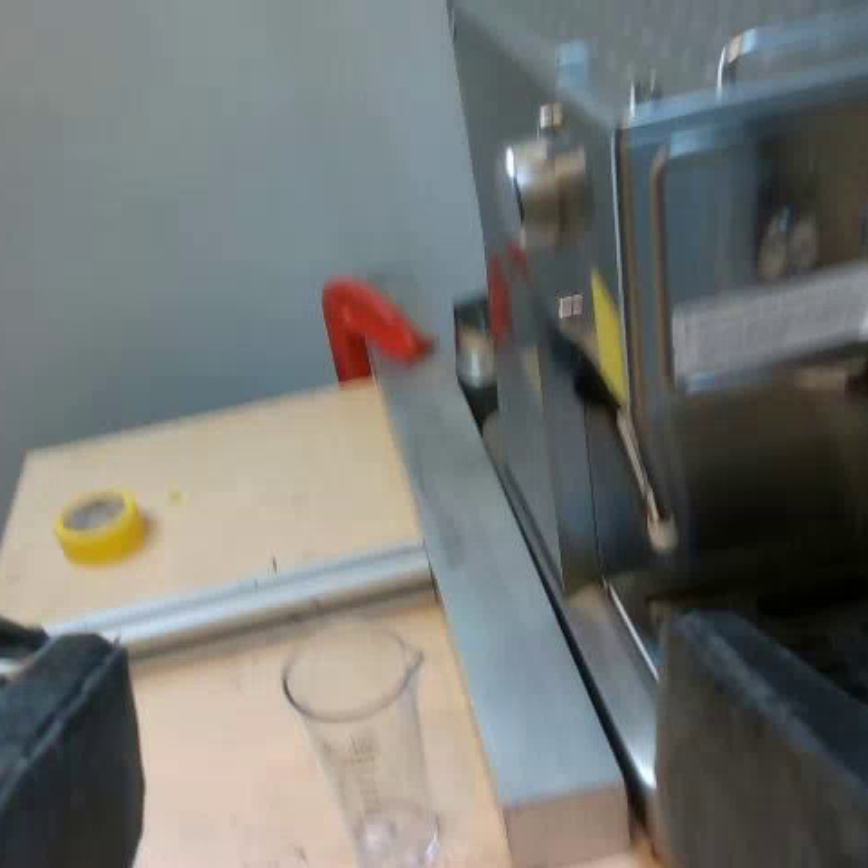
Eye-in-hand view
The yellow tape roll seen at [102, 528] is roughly 0.054 metres across.
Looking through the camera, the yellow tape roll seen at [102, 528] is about 0.703 metres away.
